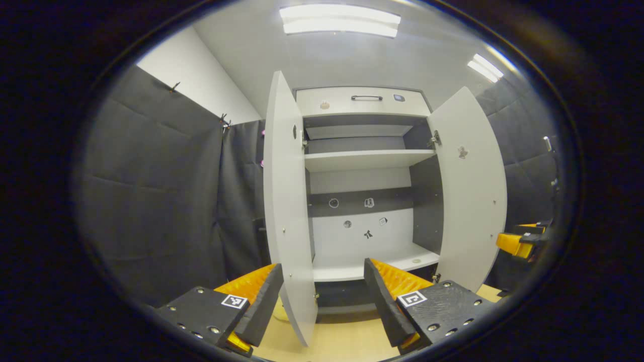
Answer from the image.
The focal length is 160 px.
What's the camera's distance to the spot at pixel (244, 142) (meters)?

0.261

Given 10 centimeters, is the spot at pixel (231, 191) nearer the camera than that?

no

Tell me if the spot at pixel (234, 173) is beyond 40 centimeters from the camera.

no

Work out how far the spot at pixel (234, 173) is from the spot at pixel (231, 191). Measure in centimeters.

3.6

